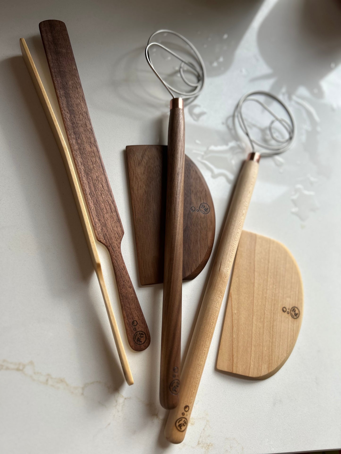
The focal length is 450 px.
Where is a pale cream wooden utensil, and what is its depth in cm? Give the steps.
Pixel: (80, 204)
Endpoints: (23, 38), (132, 384)
Size in the image = sqrt((132 - 23)^2 + (384 - 38)^2) = 363 px
Actual size ≈ 30.1 cm
Distance from the camera = focal length * actual size / size in the image = 450 * 30.1 / 363 = 37.3 cm
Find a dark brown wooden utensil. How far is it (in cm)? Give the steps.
Pixel: (91, 172)
Endpoints: (48, 20), (141, 349)
Size in the image = sqrt((141 - 48)^2 + (349 - 20)^2) = 342 px
Actual size ≈ 30.4 cm
Distance from the camera = focal length * actual size / size in the image = 450 * 30.4 / 342 = 40.0 cm
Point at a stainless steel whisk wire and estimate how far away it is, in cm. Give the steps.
Pixel: (182, 65)
Endpoints: (153, 33), (200, 92)
Size in the image = sqrt((200 - 153)^2 + (92 - 33)^2) = 75 px
Actual size ≈ 7.9 cm
Distance from the camera = focal length * actual size / size in the image = 450 * 7.9 / 75 = 47.4 cm
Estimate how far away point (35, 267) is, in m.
0.377
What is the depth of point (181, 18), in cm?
49.3
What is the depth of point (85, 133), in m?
0.408
